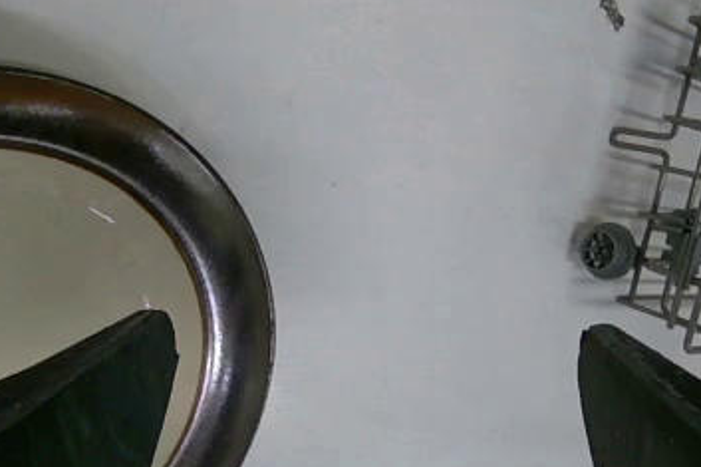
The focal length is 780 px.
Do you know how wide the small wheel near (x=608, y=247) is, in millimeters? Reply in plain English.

Something like 36 millimeters.

